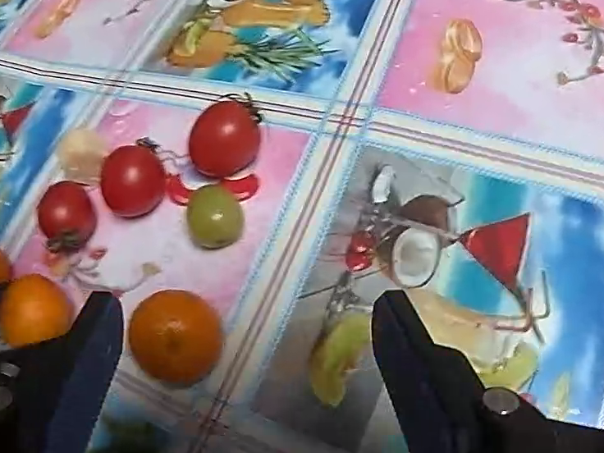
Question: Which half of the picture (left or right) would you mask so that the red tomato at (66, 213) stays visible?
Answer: right

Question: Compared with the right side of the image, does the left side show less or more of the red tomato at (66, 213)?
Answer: more

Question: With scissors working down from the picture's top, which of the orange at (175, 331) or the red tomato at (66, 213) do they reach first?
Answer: the red tomato

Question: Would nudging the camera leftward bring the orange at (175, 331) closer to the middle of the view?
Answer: yes

